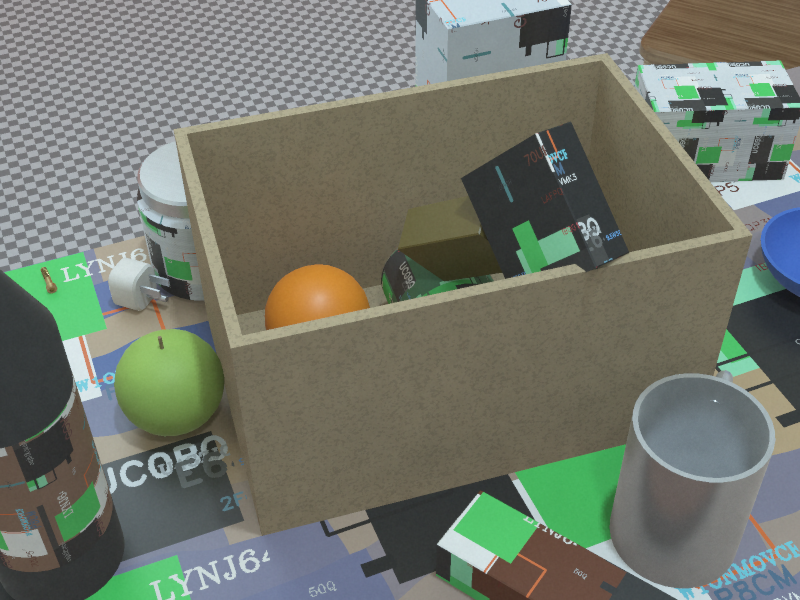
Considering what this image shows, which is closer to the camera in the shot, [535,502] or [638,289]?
[638,289]

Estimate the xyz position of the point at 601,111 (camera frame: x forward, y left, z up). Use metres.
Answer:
(0.788, -0.141, 0.132)

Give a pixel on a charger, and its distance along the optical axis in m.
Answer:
(135, 284), 0.818 m

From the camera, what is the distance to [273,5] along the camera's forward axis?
117.52 inches

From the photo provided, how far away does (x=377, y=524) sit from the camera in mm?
703

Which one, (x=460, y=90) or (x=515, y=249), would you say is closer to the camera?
(x=515, y=249)

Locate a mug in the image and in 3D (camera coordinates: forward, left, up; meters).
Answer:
(675,505), at (0.617, -0.151, -0.113)

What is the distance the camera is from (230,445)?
0.749 metres

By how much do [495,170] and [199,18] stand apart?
245.6 centimetres

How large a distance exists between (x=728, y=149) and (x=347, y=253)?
1.098 feet

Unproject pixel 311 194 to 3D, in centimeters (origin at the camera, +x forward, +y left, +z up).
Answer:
(77.5, 6.1, 7.3)

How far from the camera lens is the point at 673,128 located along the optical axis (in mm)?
903

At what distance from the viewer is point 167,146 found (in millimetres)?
826

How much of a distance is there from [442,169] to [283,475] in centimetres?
25.6

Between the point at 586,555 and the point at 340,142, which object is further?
the point at 340,142

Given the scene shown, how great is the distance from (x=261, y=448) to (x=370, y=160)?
0.230 m

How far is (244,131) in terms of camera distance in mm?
724

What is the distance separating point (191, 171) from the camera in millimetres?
685

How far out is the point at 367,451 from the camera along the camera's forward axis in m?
0.671
